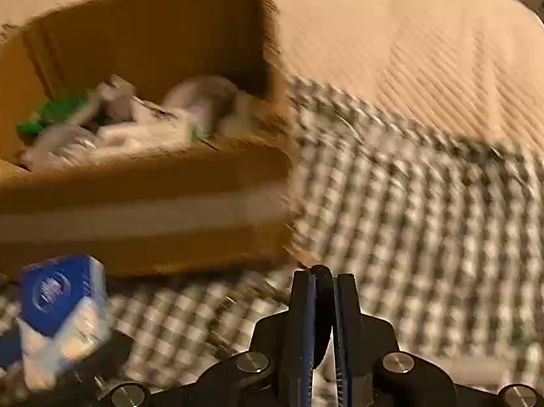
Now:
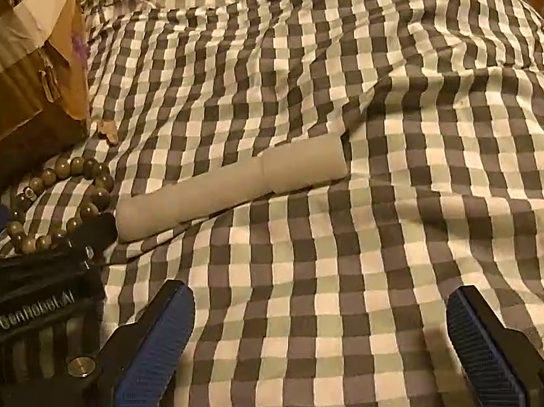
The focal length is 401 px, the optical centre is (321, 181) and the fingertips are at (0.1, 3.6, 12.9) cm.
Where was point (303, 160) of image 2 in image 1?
[480, 370]
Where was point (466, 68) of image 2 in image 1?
out of view
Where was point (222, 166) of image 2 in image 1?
[413, 344]
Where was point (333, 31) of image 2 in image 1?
[511, 249]
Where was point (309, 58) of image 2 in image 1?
[490, 270]
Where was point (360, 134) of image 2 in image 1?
[513, 354]
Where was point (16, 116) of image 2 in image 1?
[245, 247]
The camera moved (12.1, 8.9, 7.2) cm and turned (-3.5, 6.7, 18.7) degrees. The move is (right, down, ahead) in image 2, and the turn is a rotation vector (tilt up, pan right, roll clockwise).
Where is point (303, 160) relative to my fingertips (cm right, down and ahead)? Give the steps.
In image 1: (480, 370)
Lens distortion: too large to triangulate
Depth by eye: about 18.7 cm
Right of the camera = (x - centre x) * depth / focal length = (303 - 321) * 18.7 / 401 = -0.8 cm
Down from the camera = (y - centre y) * depth / focal length = (160 - 181) * 18.7 / 401 = -1.0 cm
From the fingertips = (right, down, depth) - fingertips = (-0.8, -1.0, 18.7) - (0.1, 3.6, 12.9) = (-0.9, -4.6, 5.8) cm
If I closed now, would that point be between the fingertips? no
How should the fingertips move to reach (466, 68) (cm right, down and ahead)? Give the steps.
In image 1: out of view, so can't triangulate
Depth by eye: about 20.9 cm
Right of the camera: about 8.1 cm
Down from the camera: about -6.4 cm
From the fingertips = (right, down, depth) - fingertips = (8.1, -6.4, 20.9) - (0.1, 3.6, 12.9) = (8.0, -10.0, 8.0) cm
If I closed now, would that point be between the fingertips? no
